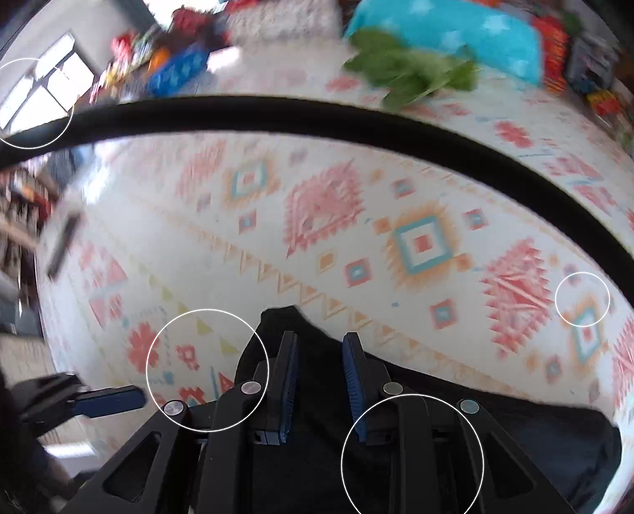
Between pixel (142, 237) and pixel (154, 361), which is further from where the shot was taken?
Pixel (142, 237).
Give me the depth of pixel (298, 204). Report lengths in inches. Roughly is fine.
Approx. 9in.
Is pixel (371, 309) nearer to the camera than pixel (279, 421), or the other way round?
Pixel (279, 421).
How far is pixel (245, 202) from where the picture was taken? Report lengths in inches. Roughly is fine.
Approx. 10in.
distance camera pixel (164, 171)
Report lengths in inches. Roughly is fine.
Approx. 13in.
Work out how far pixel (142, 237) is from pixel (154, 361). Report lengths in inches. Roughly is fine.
Approx. 6in.
